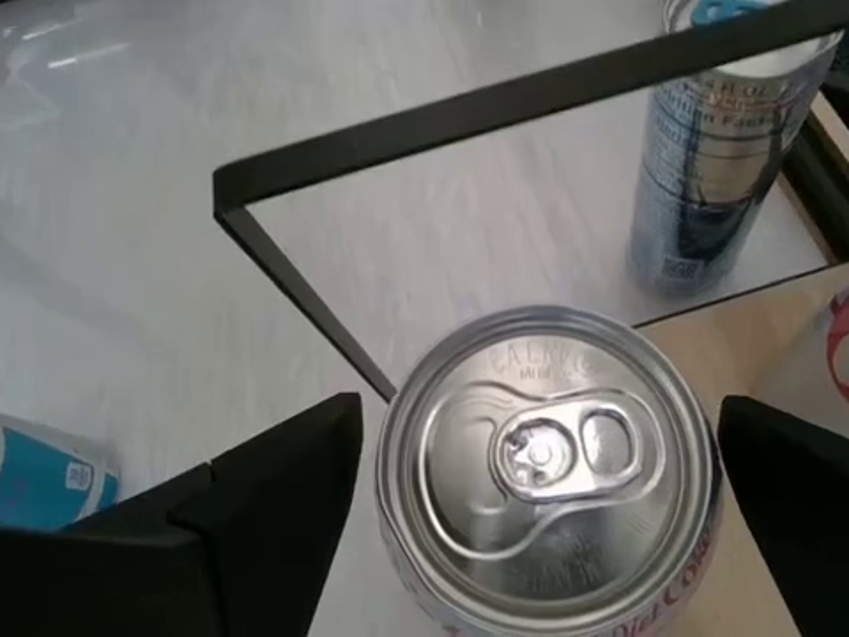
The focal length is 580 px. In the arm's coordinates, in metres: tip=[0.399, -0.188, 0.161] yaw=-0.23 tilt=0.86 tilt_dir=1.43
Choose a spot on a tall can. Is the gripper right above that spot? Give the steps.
Tall can: at (549, 466)
Where the gripper would land: (548, 419)
Gap right in the image ≈ 0.001 m
Gap up in the image ≈ -0.011 m
Image right, in the arm's axes = (cos(yaw), sin(yaw)) = (cos(-0.23), sin(-0.23)) = (0.974, -0.228)
Image up, in the arm's axes = (-sin(yaw), cos(yaw)) = (0.228, 0.974)
Move = gap right × image right + gap up × image up = 0.001 × (0.974, -0.228) + (-0.011) × (0.228, 0.974) = (-0.002, -0.011) m
New position = tip + move = (0.399, -0.188) + (-0.002, -0.011) = (0.397, -0.199) m
Length of the move = √((-0.002)² + (-0.011)²) = 0.011 m
Lined up (within 0.02 m)? 0.011 < 0.02, so yes
